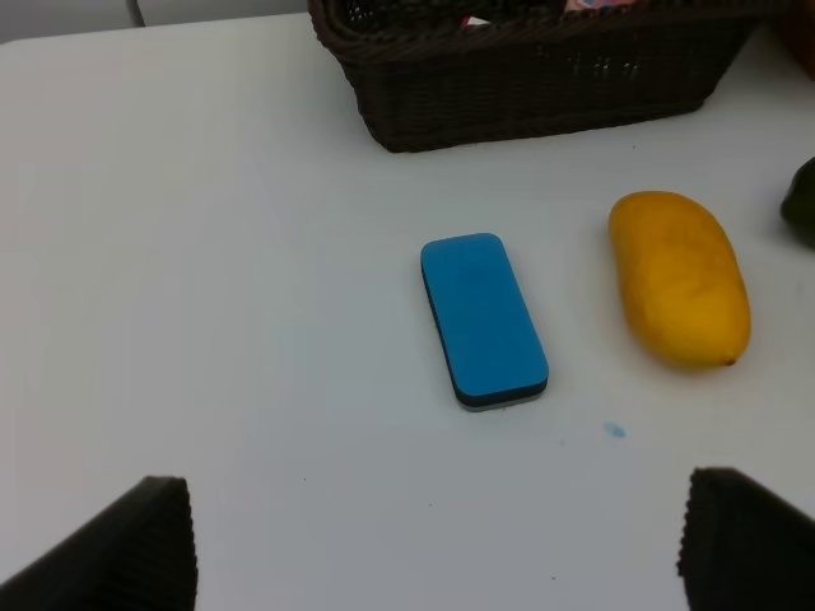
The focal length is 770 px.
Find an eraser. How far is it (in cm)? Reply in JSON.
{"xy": [483, 320], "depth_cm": 41.6}
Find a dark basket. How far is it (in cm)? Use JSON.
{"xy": [535, 89], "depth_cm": 48.8}
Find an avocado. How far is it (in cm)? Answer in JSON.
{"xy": [802, 205], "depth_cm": 43.8}
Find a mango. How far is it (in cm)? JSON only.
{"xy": [678, 279], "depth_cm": 38.7}
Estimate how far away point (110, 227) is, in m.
0.490
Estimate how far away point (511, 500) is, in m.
0.372
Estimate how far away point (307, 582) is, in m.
0.354
